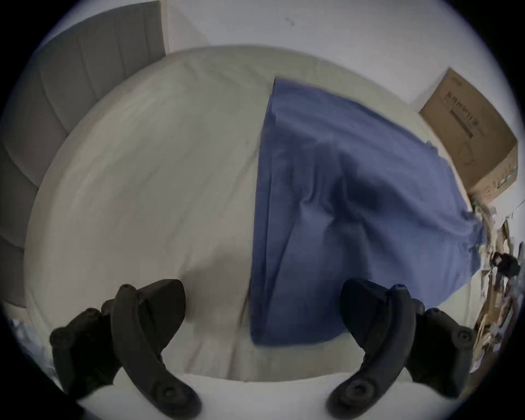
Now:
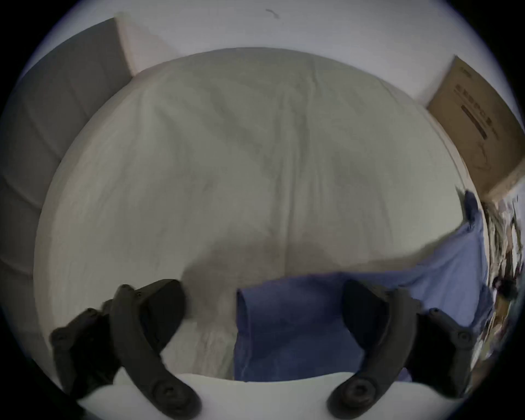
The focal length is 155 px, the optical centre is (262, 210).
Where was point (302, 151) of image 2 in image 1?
[309, 95]
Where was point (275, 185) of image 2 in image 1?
[295, 101]
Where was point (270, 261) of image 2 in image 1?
[293, 121]
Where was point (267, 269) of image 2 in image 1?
[292, 123]
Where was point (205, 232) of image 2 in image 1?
[259, 107]
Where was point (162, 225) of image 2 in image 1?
[231, 104]
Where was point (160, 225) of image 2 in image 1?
[229, 104]
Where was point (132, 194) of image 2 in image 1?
[205, 94]
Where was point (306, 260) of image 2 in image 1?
[312, 125]
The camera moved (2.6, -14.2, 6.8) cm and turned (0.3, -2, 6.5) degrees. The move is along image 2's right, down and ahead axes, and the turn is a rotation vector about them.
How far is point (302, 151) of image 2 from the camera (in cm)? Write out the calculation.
Same point in image 1: (309, 95)
Lens distortion: too large to triangulate
Estimated depth ≈ 13.2 cm
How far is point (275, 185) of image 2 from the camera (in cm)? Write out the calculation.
Same point in image 1: (295, 101)
Lens distortion: too large to triangulate
Estimated depth ≈ 11.7 cm
